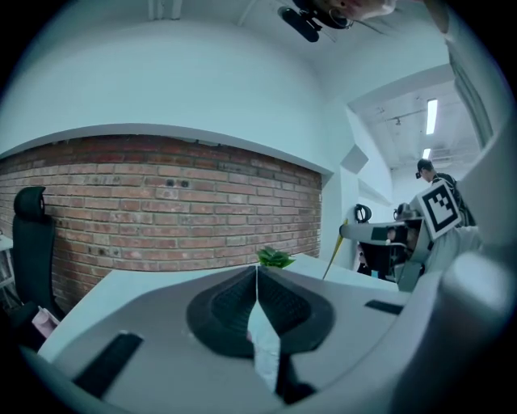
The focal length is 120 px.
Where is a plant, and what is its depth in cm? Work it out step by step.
Location: (273, 258)
Endpoints: (257, 252), (289, 264)
Span in the image = sqrt((289 - 257)**2 + (264 - 252)**2) = 34 px
Real span ~ 14.0 cm
Depth = focal length * real span / span in the image = 120 * 14.0 / 34 = 49.4 cm
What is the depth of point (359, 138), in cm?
82.2
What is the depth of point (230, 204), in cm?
65.0
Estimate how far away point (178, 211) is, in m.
0.525
